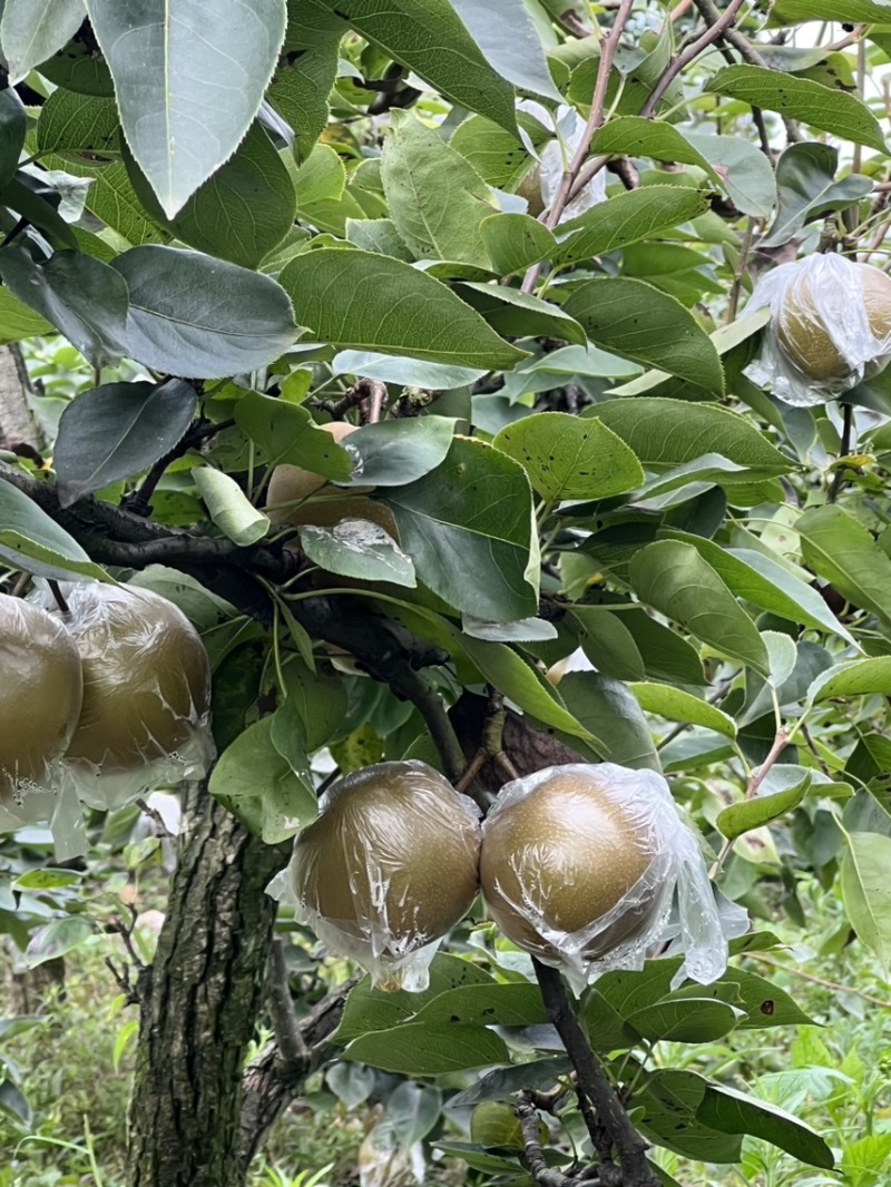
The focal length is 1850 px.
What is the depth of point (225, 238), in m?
0.791
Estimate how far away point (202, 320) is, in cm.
79.1
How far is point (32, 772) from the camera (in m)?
0.815
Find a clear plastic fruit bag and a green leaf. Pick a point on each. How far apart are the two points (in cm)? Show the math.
Clear plastic fruit bag: pixel (601, 874), depth ≈ 86.0 cm
Green leaf: pixel (391, 310), depth ≈ 80.7 cm
Difference across the image ≈ 27.2 cm
Depth difference = 86.0 - 80.7 = 5.3 cm
Straight-line distance = √(difference across the image² + depth difference²) = √(27.2² + 5.3²) = 27.7 cm
